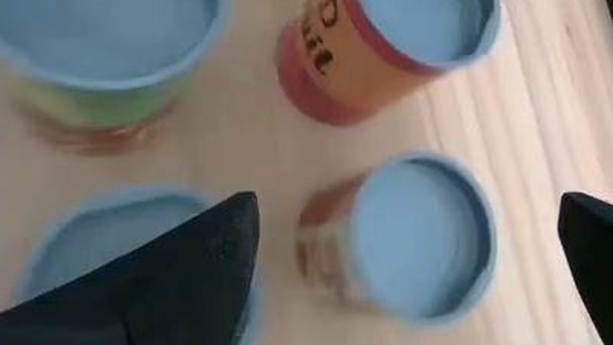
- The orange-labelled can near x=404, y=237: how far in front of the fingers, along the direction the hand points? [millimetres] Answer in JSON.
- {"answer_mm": 60}
